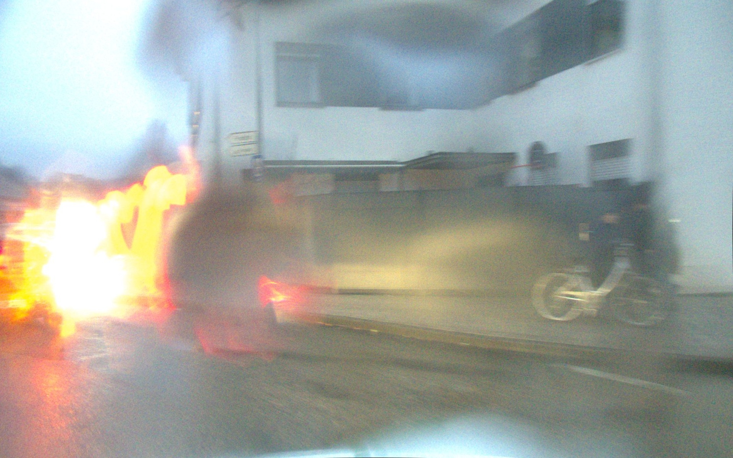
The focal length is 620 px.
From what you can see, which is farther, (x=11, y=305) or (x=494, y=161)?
(x=494, y=161)

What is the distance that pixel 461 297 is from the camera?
11512 mm

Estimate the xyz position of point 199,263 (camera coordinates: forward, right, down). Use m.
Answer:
(16.70, -4.68, 0.98)

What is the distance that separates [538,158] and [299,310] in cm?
681

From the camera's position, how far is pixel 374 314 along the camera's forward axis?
997cm

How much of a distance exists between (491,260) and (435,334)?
11.5 ft

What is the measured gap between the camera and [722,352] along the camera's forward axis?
7.04 meters

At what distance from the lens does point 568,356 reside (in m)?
7.48

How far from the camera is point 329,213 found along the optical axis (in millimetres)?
12573

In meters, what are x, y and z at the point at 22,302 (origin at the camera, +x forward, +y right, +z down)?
(8.88, -5.05, 1.06)

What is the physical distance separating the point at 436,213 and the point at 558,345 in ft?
15.6

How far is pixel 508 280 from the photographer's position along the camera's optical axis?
11.6 metres

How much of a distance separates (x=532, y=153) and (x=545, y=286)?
7056mm

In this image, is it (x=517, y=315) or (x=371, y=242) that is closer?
(x=517, y=315)

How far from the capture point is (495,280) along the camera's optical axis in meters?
11.7

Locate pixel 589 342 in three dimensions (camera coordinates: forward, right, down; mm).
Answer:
(7634, 2684, 1378)

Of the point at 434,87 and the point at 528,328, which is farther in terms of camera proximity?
the point at 434,87

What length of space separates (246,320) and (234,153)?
17.0ft

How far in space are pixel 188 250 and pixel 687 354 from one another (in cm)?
1262

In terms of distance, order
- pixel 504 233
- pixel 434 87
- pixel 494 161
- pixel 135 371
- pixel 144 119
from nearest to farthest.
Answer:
1. pixel 135 371
2. pixel 504 233
3. pixel 494 161
4. pixel 434 87
5. pixel 144 119

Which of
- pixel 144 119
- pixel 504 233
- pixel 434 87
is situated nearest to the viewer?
pixel 504 233

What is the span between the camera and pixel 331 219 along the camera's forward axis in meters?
12.5

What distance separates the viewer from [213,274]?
1657 cm
